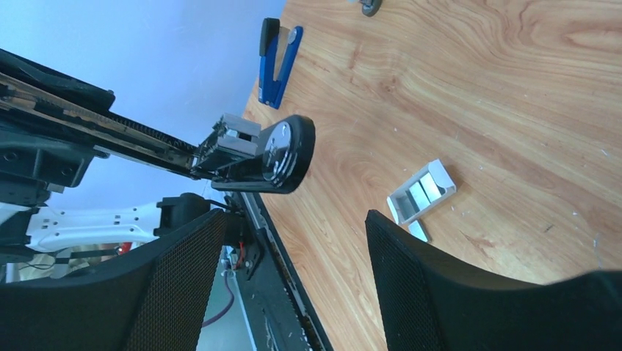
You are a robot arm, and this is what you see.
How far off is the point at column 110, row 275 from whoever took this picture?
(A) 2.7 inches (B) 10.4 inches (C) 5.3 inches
A
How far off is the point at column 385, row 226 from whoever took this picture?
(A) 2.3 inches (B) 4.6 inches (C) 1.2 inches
B
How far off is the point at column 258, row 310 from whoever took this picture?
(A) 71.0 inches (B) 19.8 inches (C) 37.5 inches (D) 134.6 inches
B
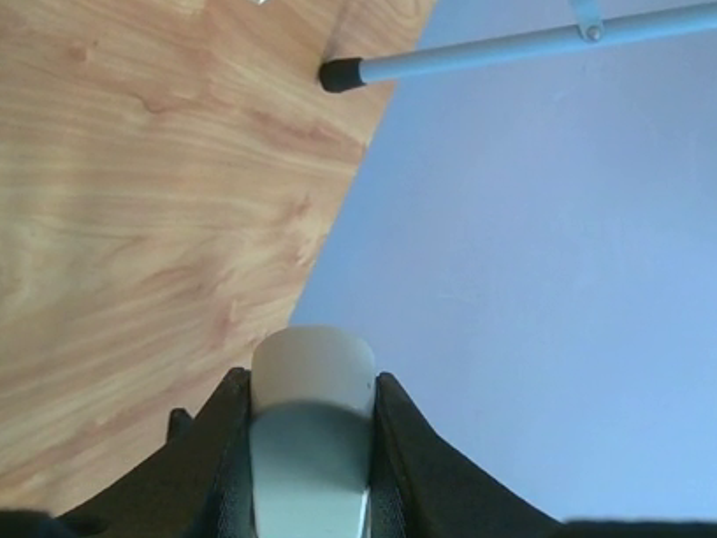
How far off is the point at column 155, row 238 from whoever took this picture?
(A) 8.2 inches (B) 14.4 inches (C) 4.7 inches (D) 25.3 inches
B
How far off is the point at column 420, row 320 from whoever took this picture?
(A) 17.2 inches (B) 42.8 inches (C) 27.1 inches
C
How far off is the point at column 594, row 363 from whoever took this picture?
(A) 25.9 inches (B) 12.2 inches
A
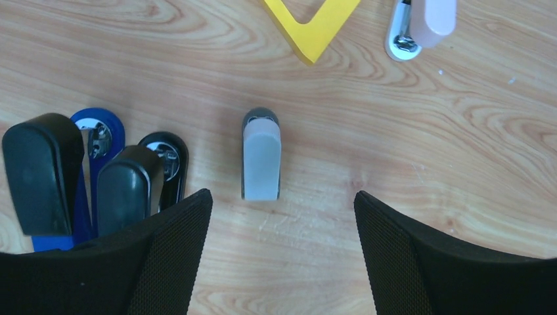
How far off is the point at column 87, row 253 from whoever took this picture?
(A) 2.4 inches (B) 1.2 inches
A
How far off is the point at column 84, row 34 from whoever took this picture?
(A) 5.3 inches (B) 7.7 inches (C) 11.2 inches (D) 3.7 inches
B
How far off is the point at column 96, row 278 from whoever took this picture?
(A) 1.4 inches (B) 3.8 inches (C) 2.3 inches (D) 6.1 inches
C
